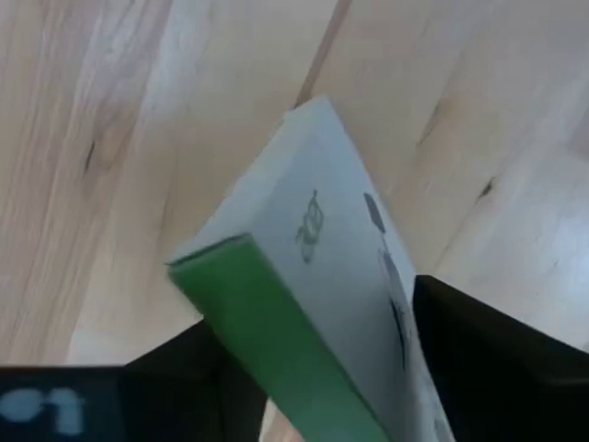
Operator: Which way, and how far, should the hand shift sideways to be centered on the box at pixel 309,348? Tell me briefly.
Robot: It comes to 1 centimetre left.
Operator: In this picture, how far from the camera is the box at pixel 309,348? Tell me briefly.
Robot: 6 centimetres, roughly.
